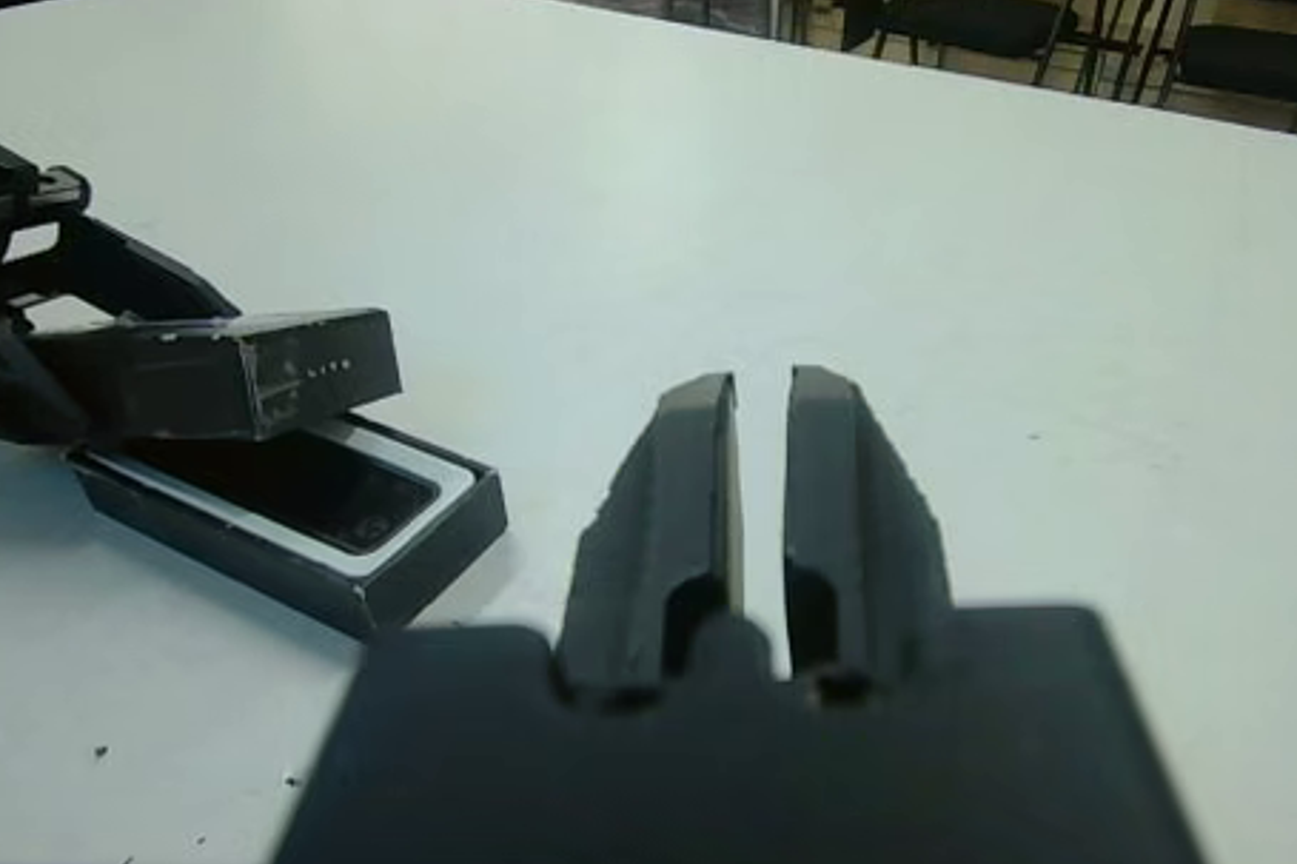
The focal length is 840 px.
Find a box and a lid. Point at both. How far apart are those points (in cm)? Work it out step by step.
Box: at (391, 563), depth ≈ 19.9 cm
Lid: at (220, 374), depth ≈ 20.6 cm
Difference in the image plane ≈ 6.3 cm
Depth difference = 20.6 − 19.9 = 0.7 cm
Total distance = √(difference in the image plane² + depth difference²) = √(6.3² + 0.7²) = 6.3 cm
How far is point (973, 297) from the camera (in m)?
0.38
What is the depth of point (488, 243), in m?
0.39
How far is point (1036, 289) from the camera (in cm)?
38.5
